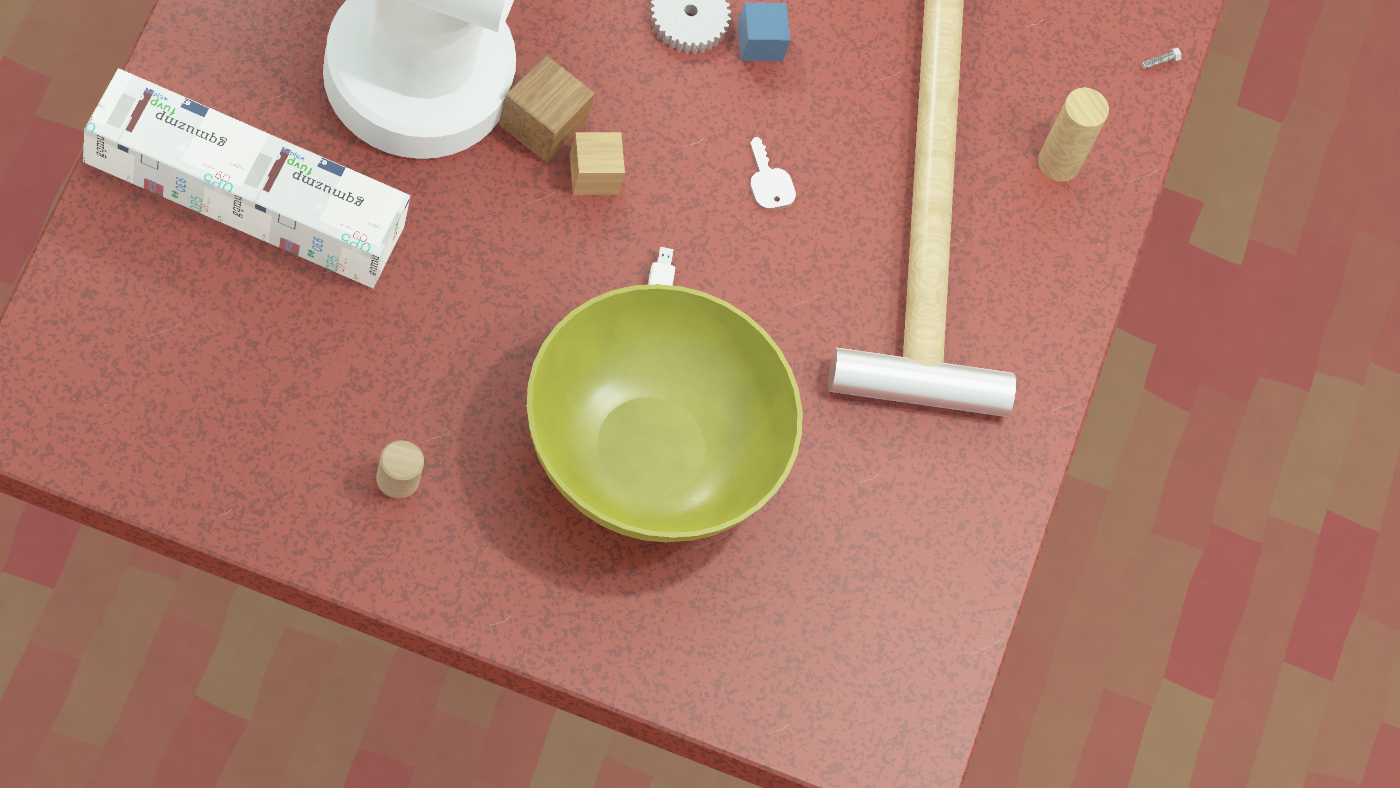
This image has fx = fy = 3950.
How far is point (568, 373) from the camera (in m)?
2.34
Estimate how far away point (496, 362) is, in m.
2.36
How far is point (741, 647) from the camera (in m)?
2.31
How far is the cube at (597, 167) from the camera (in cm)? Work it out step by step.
Real span ≈ 3.8 cm
Endpoints: (597, 132), (597, 194)
Span in pixels = 194 − 132 = 62 px
Distance = focal length × real span / span in pixels = 3950 × 3.8 / 62 = 242.1 cm
